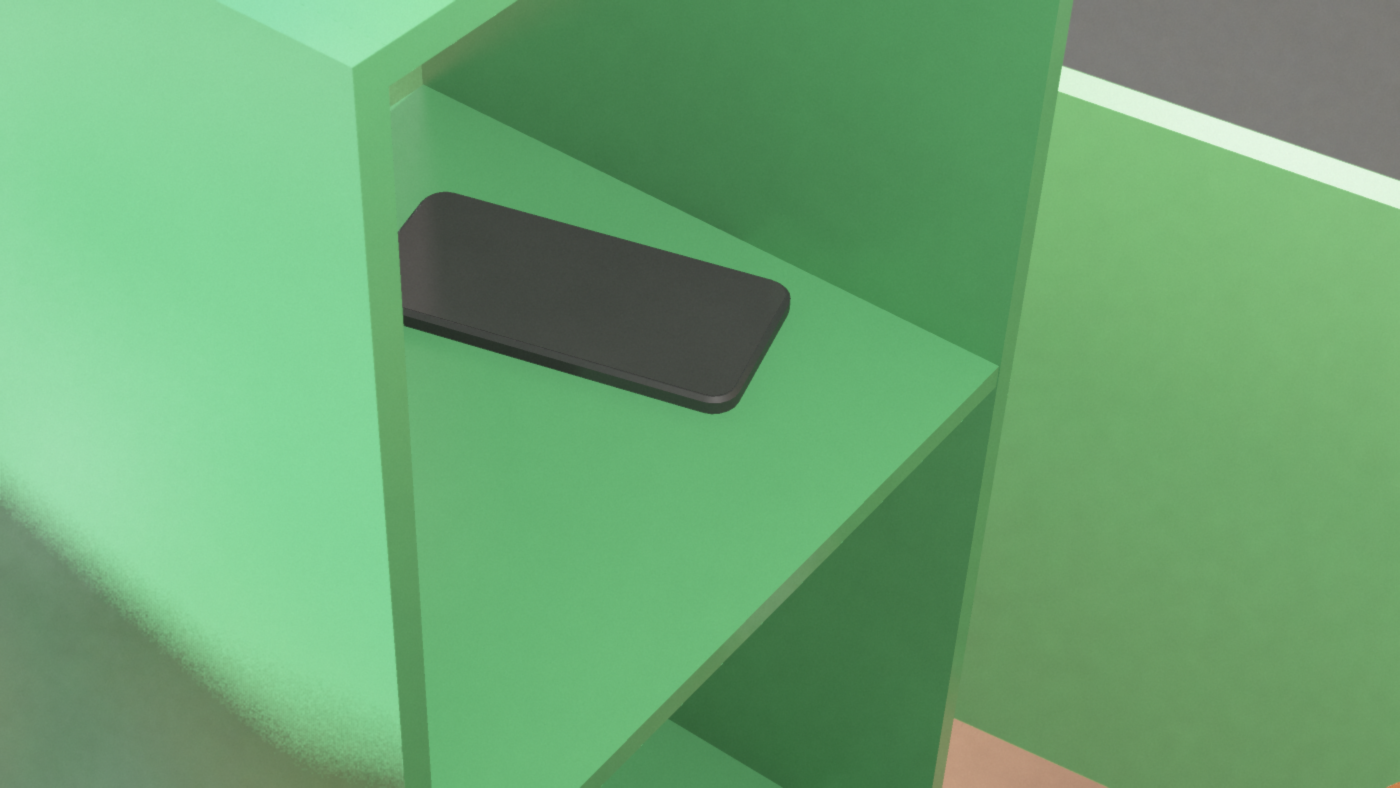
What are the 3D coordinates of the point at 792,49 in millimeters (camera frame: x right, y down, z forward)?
(31, -116, 816)

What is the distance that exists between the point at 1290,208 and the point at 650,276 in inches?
15.77

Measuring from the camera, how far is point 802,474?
31.31 inches

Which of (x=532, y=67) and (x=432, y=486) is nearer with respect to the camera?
(x=432, y=486)

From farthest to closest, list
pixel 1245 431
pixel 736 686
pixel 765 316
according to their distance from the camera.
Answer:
1. pixel 1245 431
2. pixel 736 686
3. pixel 765 316

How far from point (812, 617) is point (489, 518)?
24.1cm

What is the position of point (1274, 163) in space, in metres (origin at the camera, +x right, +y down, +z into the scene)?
(0.265, -0.106, 1.117)

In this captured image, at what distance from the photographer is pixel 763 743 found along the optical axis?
1053 mm

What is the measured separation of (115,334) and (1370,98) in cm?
230.6

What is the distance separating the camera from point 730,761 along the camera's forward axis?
1072 mm

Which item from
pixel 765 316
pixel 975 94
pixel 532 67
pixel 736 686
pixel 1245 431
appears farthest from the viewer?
pixel 1245 431

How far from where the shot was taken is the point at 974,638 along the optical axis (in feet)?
4.637

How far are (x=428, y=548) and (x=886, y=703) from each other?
28.3 centimetres

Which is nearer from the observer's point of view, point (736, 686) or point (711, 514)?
point (711, 514)

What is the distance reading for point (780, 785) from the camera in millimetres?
1063

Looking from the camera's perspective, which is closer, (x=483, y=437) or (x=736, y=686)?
(x=483, y=437)

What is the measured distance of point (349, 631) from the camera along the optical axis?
0.579 meters

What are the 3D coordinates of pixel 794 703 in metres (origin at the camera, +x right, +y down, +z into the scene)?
(0.040, 0.131, 1.023)

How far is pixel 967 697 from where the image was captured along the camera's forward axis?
1448 mm

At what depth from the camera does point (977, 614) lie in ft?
4.593

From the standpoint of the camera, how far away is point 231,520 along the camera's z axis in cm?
58.5

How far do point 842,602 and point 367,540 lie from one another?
1.436 ft

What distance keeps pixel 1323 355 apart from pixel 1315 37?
1.694 m
